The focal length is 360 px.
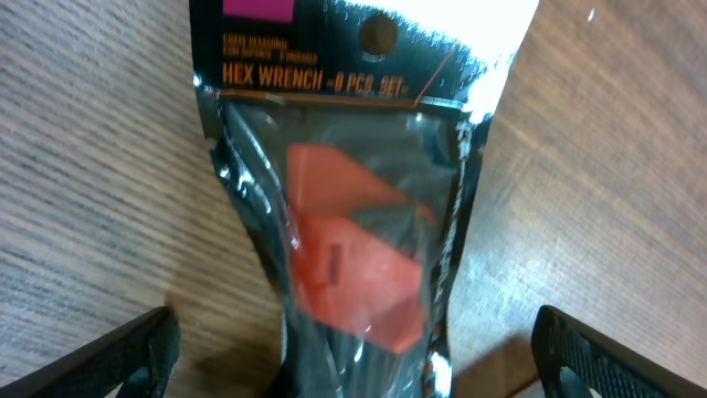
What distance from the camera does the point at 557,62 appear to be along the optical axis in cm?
11.0

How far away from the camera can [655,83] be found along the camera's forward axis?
0.120m

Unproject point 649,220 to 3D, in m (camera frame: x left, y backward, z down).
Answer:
(-0.111, -0.133, 0.008)

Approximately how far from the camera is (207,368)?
104 mm

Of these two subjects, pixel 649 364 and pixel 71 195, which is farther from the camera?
pixel 71 195

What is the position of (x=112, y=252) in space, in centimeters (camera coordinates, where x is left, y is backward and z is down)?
(6.2, -9.1, 1.4)

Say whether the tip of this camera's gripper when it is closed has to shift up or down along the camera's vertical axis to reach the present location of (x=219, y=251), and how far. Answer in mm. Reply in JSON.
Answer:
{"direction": "up", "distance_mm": 20}

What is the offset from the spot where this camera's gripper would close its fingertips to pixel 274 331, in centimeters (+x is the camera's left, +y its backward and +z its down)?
(2.3, -1.2, 0.5)

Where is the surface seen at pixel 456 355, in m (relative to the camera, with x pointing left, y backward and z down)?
(-0.036, -0.125, 0.054)

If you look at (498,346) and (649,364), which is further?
(498,346)

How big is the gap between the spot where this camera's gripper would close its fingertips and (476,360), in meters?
0.060

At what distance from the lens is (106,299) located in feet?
0.307

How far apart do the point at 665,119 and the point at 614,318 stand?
0.252 ft

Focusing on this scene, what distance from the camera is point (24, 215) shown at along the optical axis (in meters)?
0.085

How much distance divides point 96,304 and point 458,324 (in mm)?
109

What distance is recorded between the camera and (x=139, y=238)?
9.2 centimetres

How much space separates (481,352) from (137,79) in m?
0.134

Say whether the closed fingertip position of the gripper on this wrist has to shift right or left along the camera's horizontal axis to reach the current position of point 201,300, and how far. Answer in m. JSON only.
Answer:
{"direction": "left", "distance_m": 0.041}

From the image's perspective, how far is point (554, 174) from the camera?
11.8 centimetres

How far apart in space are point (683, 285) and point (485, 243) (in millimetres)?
97

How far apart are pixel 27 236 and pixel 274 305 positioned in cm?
6.3

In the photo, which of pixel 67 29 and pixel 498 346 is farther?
pixel 498 346

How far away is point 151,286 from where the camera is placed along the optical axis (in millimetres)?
96

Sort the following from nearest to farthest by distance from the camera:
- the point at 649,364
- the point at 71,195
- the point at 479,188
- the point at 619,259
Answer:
the point at 649,364 → the point at 71,195 → the point at 479,188 → the point at 619,259

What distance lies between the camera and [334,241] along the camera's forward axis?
0.081 meters

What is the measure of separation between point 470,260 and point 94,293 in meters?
0.109

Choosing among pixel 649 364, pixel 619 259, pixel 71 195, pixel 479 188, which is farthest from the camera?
pixel 619 259
